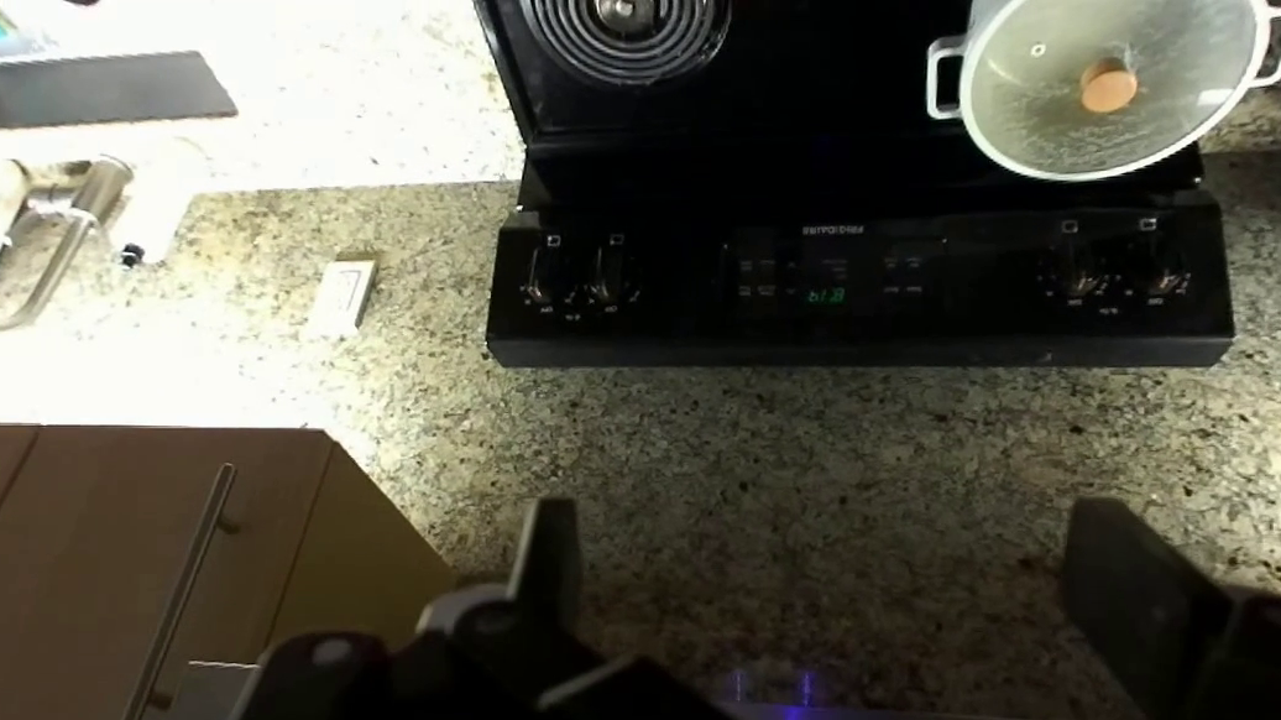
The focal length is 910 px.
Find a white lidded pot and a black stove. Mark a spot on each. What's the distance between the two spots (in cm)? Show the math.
White lidded pot: at (1097, 93), depth ≈ 85.9 cm
Black stove: at (850, 296), depth ≈ 94.5 cm
Gap across the image ≈ 28.0 cm
Depth gap = 94.5 - 85.9 = 8.6 cm
Straight-line distance = √(gap across the image² + depth gap²) = √(28.0² + 8.6²) = 29.3 cm
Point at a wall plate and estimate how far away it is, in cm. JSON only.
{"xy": [343, 296], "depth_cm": 116.3}
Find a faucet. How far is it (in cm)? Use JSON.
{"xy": [105, 187], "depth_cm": 124.8}
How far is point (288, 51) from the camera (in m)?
1.07
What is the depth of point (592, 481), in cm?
98.7
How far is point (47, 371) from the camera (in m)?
1.18
